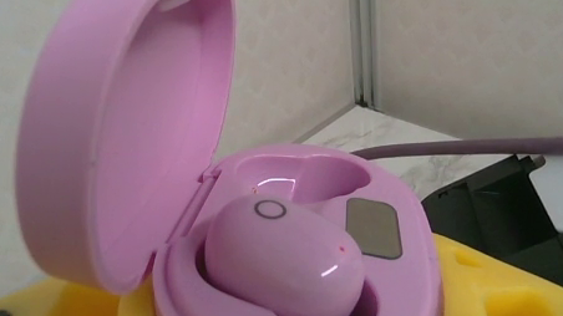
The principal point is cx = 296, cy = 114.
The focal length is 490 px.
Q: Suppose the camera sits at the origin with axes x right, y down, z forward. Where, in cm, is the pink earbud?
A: (-0.2, 1.7, 5.8)
